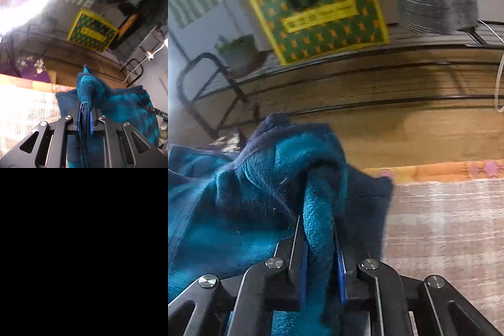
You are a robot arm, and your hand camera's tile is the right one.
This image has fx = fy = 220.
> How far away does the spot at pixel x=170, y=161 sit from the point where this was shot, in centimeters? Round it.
The spot at pixel x=170, y=161 sits about 19 cm away.
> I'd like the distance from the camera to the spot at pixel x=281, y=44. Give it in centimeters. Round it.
56 cm or so.
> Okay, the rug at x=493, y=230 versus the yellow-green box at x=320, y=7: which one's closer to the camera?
The rug is closer.
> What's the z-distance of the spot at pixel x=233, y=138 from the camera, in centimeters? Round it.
About 60 cm.
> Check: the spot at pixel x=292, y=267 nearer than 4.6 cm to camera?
No
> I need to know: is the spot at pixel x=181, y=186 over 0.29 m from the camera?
No
